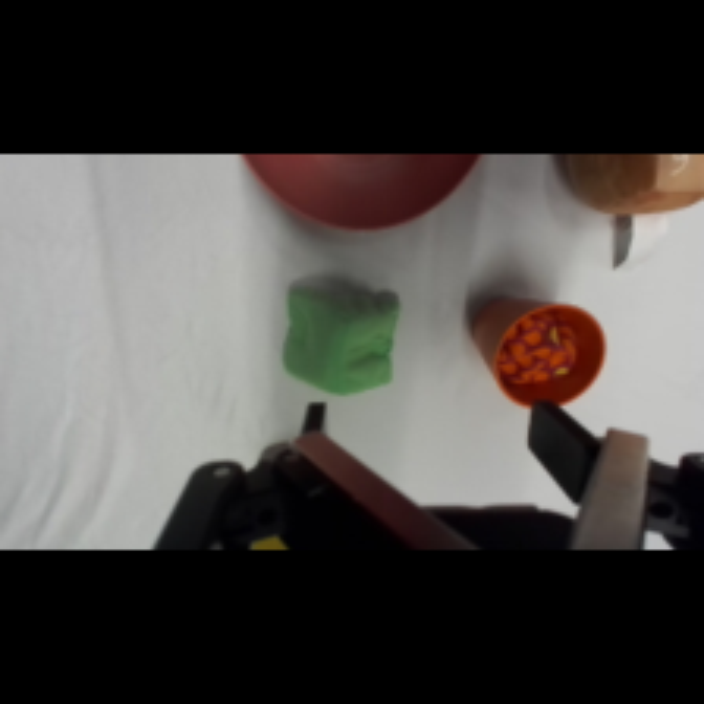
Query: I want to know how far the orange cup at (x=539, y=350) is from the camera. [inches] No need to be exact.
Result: About 11 inches.
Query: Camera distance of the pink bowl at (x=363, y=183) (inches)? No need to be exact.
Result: About 11 inches.
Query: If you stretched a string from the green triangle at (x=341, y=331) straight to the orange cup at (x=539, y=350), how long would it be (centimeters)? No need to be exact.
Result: About 15 centimeters.
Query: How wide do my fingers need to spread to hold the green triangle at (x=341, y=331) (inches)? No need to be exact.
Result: About 4 inches.
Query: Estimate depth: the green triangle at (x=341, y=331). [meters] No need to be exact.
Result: About 0.30 meters.
